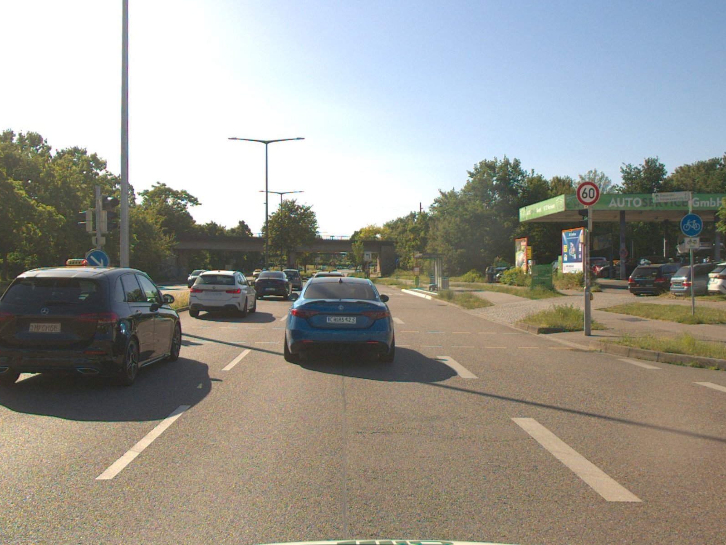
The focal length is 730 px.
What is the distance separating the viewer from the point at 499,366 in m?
12.4

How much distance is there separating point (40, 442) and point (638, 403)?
22.1 feet

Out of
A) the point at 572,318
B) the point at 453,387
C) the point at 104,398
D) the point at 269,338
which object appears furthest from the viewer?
the point at 572,318

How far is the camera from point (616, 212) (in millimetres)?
56031

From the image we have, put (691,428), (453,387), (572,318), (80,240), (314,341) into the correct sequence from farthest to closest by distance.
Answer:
(80,240) > (572,318) > (314,341) > (453,387) > (691,428)

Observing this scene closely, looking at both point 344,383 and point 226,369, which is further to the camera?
point 226,369

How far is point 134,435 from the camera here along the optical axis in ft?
22.3

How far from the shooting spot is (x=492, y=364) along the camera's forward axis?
12.7 metres

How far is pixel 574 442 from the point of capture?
6857mm

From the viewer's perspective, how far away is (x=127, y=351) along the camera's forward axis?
9.45m

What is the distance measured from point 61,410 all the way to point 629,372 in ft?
27.7

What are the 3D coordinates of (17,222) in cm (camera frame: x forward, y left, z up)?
(5448, 2580, 354)

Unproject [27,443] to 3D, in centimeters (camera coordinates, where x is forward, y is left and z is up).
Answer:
(649, 298, -145)

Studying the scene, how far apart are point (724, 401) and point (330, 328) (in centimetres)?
553

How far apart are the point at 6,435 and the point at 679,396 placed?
25.7ft

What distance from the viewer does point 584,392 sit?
9.81m

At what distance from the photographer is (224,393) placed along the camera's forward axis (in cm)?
923

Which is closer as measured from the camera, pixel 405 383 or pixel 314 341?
pixel 405 383

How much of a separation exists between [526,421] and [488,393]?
5.95 ft

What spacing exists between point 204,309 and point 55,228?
1539 inches

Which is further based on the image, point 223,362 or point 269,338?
point 269,338

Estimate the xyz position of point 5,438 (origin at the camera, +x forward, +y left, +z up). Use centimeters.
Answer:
(670, 328, -145)

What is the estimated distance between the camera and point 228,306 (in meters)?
22.4
